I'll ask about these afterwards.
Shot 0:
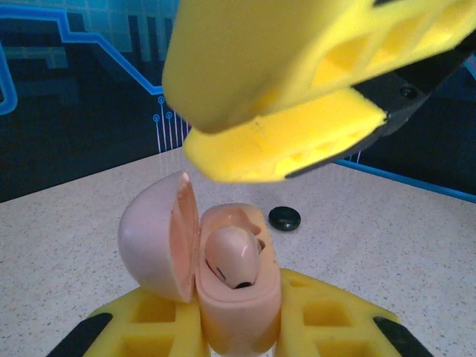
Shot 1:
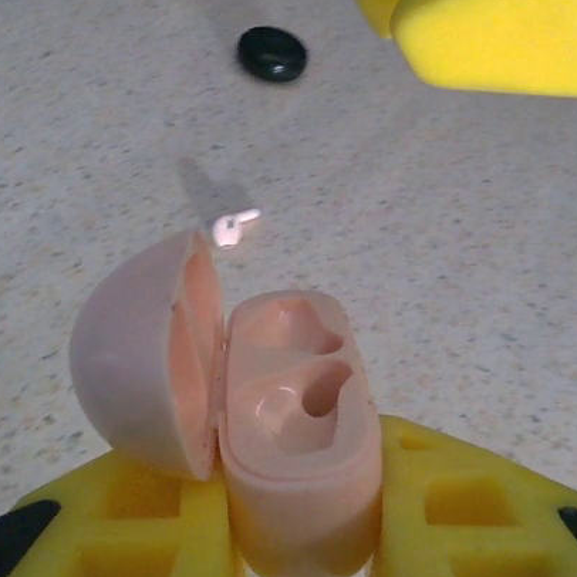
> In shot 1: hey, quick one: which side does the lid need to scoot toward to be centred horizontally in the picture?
Right.
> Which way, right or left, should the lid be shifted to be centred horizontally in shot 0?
Right.
